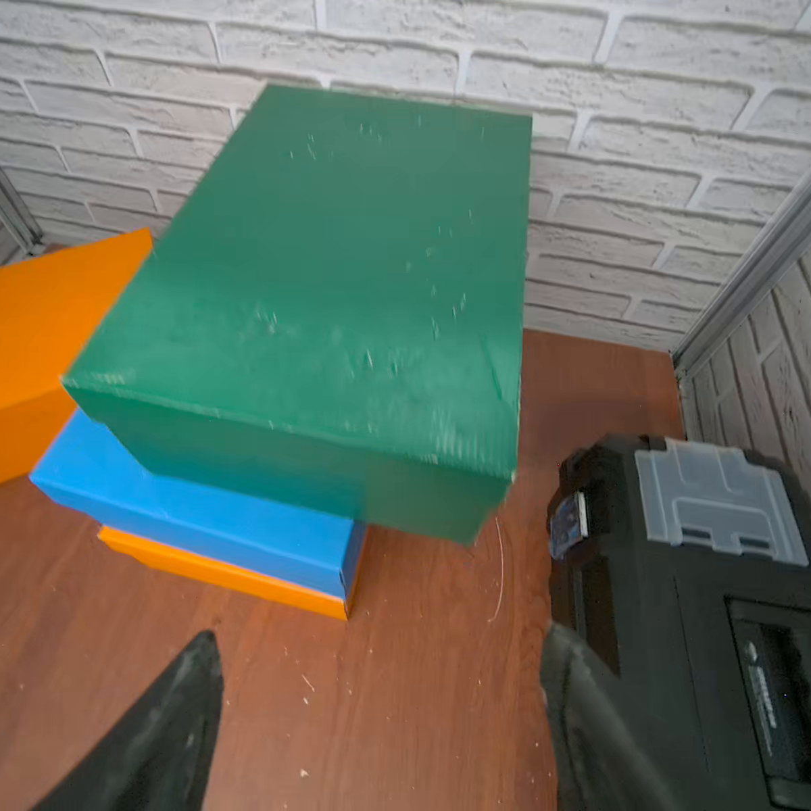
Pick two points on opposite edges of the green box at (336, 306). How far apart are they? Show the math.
Real size ≈ 24.3 cm
Edges: (135, 277), (521, 333)
Apparent size = sqrt((521 - 135)^2 + (333 - 277)^2) = 390 px
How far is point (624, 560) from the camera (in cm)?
38.7
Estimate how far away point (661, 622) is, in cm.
35.8
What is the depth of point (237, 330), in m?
0.27
